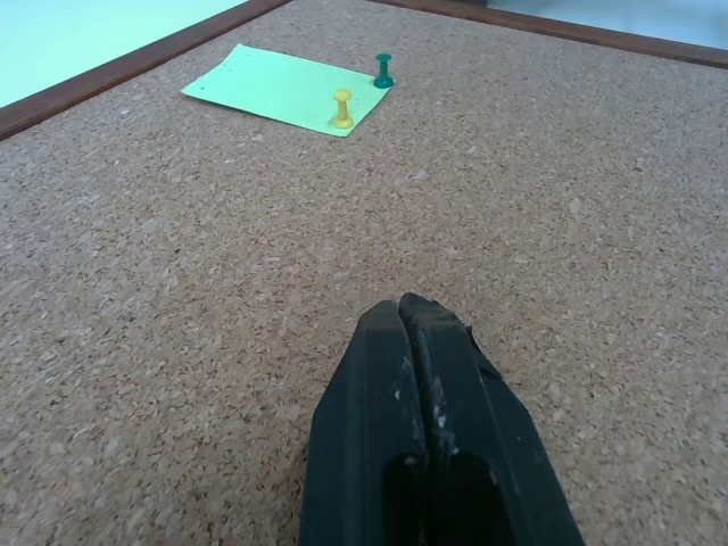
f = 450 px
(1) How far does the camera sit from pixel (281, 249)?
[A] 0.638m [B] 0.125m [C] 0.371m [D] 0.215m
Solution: B
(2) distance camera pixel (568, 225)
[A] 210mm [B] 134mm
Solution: B
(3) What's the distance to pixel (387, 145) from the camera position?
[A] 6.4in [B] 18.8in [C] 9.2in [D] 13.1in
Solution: A
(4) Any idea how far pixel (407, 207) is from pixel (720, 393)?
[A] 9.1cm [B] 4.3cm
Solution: A
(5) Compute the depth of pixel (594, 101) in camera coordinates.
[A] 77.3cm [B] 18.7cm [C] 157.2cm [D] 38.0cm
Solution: B
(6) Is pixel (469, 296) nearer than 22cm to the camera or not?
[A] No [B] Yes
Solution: B
